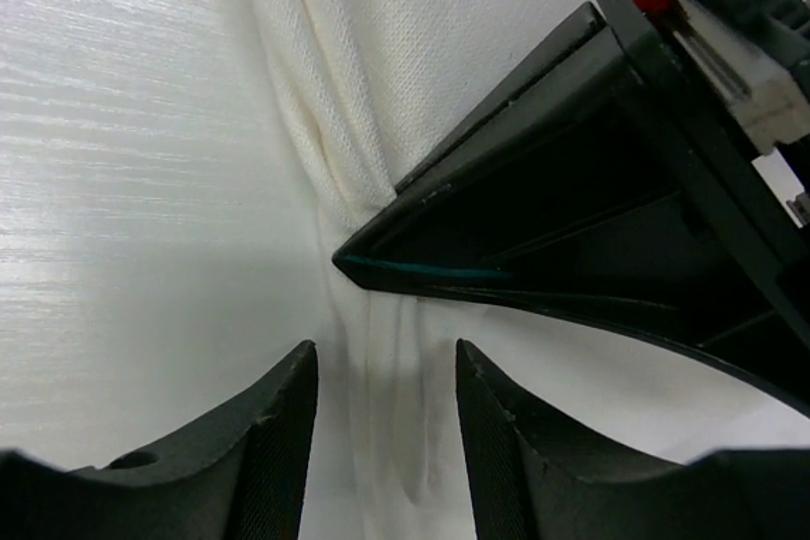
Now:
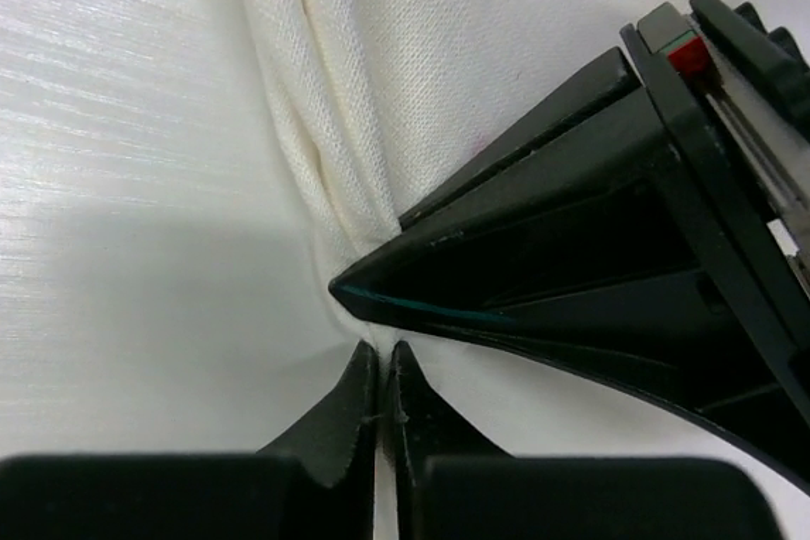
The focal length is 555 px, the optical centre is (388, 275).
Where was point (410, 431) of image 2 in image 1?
on the gripper
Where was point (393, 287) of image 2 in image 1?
moved
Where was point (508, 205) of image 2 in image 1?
moved
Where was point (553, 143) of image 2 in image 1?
moved
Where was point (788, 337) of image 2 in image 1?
moved
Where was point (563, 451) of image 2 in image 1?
[593, 399]
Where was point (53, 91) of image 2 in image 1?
[90, 53]
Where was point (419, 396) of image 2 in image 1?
on the gripper
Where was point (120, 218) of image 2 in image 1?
[156, 171]
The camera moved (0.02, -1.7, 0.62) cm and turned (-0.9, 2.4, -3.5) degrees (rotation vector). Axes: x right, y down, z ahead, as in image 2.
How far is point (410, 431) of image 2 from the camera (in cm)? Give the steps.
In image 1: it moves with the camera, so can't triangulate
Estimated depth ≈ 8.6 cm
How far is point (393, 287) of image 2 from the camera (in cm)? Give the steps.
In image 1: it moved, so can't triangulate
Estimated depth ≈ 12.8 cm
